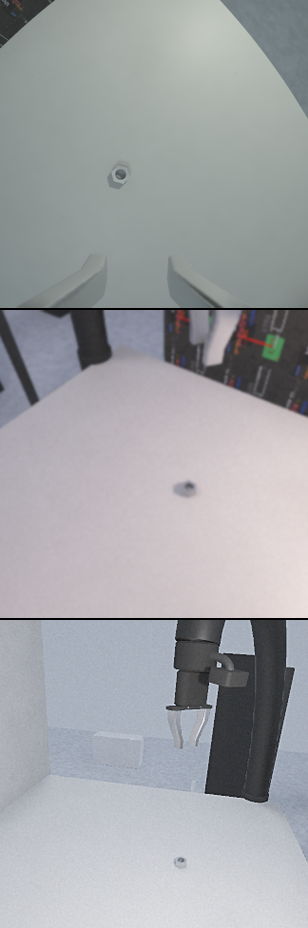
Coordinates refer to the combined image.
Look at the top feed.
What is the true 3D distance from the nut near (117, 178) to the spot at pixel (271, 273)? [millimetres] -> 356
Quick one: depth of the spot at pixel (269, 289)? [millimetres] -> 451
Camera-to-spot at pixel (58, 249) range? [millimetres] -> 406
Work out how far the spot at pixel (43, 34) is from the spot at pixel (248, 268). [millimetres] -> 551
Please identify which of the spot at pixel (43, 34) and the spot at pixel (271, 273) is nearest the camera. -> spot at pixel (43, 34)
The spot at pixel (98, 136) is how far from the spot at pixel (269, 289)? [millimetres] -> 449
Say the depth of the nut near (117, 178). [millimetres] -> 391
